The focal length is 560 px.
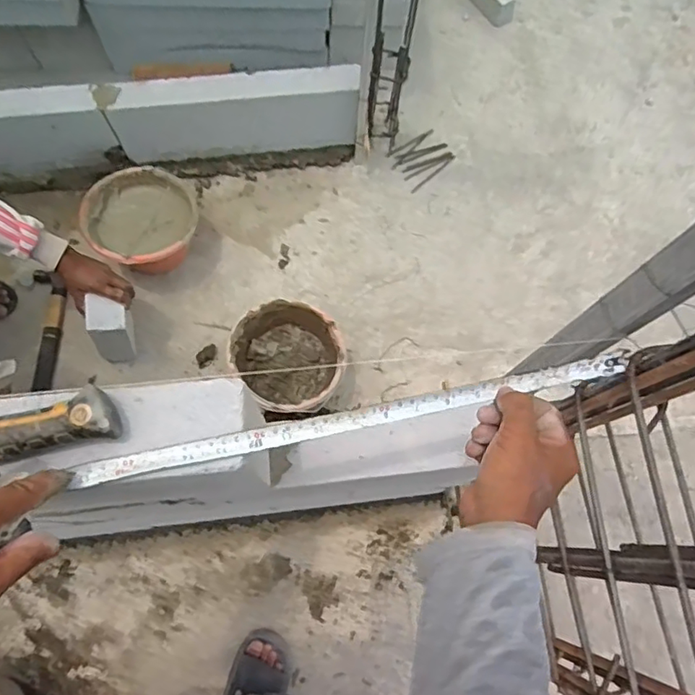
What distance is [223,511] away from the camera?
1190mm

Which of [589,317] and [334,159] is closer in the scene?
[589,317]

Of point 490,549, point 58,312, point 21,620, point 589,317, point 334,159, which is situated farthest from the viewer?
point 334,159

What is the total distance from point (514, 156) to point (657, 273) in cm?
127.8

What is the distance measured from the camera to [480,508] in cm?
39.1

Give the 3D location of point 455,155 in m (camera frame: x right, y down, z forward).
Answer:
(0.301, -0.535, 1.550)

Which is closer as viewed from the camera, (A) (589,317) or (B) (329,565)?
(A) (589,317)

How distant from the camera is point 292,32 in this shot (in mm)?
1519

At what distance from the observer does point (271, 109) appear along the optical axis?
53.92 inches

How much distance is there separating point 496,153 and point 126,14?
1.031 m

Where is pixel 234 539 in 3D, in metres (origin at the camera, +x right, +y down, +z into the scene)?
(-0.248, 0.421, 1.218)

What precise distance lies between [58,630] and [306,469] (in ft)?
2.962

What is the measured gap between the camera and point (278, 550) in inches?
48.04

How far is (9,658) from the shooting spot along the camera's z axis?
1.158 metres

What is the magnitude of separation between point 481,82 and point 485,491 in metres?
1.571

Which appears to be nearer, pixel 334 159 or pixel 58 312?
pixel 58 312

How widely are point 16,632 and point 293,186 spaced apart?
4.057 feet

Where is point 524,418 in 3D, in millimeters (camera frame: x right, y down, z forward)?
(128, 51, 402)

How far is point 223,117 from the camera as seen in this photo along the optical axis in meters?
1.381

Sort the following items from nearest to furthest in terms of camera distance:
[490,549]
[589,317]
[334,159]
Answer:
[490,549] → [589,317] → [334,159]

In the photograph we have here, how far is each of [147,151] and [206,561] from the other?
3.327ft

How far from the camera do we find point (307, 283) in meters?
1.413

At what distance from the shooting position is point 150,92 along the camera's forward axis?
129.6 centimetres
